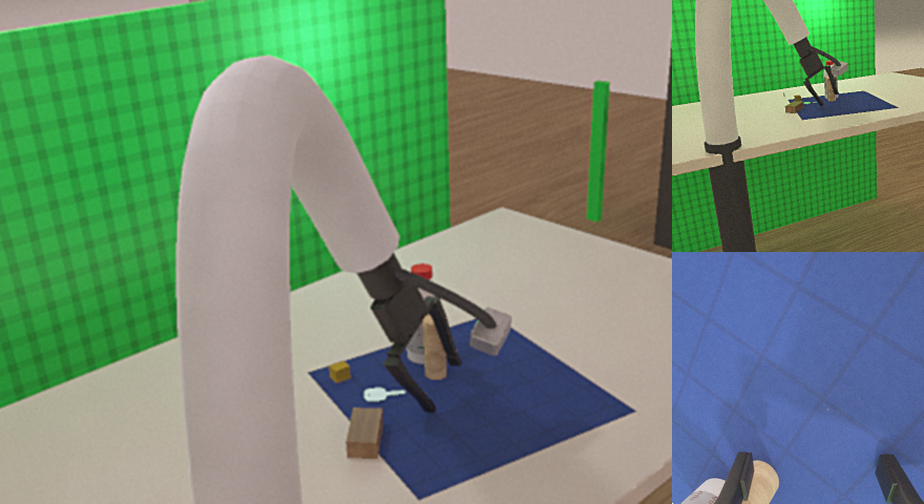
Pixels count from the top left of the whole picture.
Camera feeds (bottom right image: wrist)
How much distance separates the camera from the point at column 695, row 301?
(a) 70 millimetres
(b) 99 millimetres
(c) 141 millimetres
c
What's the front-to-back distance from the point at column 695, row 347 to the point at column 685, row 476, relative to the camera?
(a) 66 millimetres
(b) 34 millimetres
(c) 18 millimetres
b
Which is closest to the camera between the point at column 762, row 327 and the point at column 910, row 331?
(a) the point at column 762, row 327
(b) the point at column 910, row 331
b
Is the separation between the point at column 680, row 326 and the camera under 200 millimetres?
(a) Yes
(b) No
a
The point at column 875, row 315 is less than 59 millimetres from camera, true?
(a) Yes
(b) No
b
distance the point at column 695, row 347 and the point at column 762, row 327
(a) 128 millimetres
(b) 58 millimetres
b
